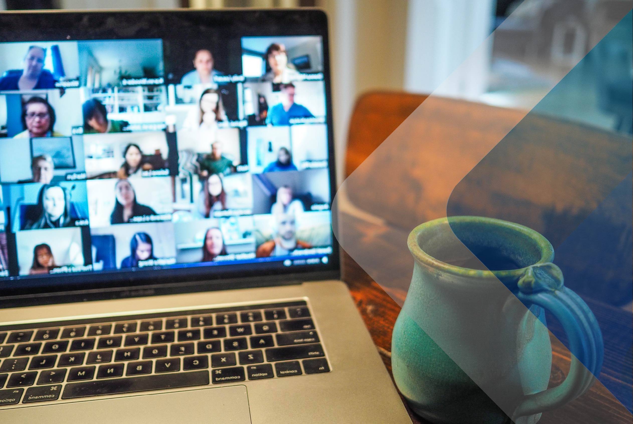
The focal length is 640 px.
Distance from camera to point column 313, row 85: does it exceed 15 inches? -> Yes.
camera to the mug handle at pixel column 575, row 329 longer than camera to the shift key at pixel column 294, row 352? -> No.
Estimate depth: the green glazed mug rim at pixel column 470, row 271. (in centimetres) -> 34.9
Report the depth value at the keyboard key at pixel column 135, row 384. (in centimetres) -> 42.0
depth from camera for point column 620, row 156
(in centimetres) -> 59.6
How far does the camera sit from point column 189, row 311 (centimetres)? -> 50.1
